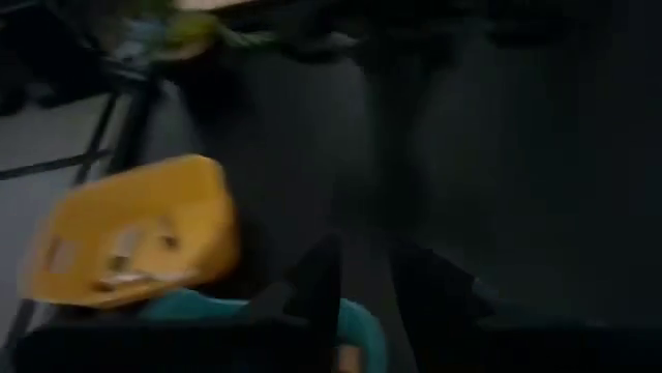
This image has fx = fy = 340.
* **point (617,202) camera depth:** 27.5cm
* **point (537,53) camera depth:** 39.0cm
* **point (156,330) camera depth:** 3.4cm
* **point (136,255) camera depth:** 31.7cm
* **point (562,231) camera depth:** 26.9cm
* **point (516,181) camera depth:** 30.1cm
